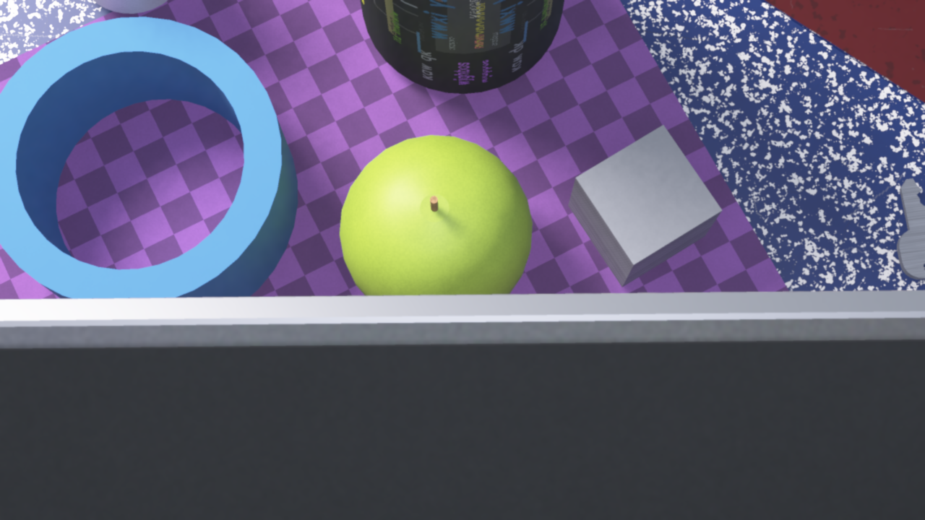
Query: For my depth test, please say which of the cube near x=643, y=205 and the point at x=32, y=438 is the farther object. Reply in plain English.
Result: Farther: the cube near x=643, y=205
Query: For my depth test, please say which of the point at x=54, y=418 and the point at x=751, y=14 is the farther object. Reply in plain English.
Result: Farther: the point at x=751, y=14
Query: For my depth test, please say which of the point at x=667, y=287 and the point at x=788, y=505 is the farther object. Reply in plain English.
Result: Farther: the point at x=667, y=287
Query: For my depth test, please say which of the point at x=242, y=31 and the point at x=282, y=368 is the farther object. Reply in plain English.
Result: Farther: the point at x=242, y=31
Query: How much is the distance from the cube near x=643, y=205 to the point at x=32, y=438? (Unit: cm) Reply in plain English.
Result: Roughly 22.0cm.
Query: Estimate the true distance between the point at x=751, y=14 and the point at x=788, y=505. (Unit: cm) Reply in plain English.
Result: The distance is about 22.5cm.
